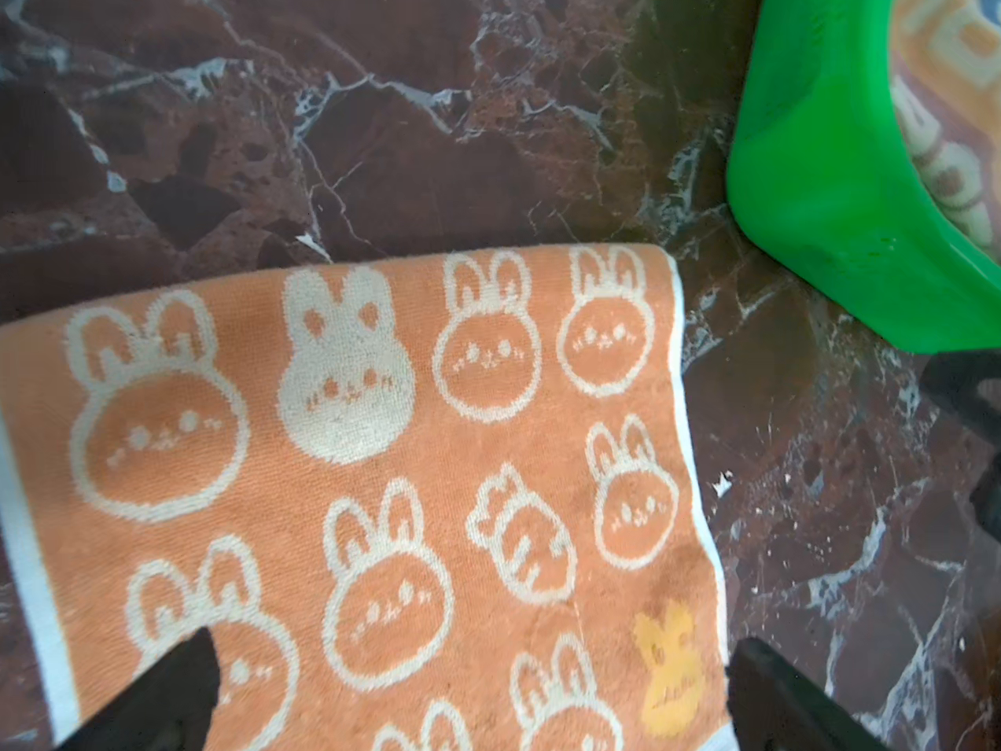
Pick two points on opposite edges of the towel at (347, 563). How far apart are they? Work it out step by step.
True span ≈ 26.1 cm
Edges: (20, 594), (707, 531)
Apparent span = √((707 − 20)² + (594 − 531)²) = 690 px
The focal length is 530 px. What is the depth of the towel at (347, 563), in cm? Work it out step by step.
Depth = focal length × true span / apparent span = 530 × 26.1 / 690 = 20.0 cm
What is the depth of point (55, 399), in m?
0.146
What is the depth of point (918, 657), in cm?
33.1
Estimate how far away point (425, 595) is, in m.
0.197
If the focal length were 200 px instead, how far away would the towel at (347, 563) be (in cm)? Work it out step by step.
Depth = focal length × true span / apparent span = 200 × 26.1 / 690 = 7.6 cm
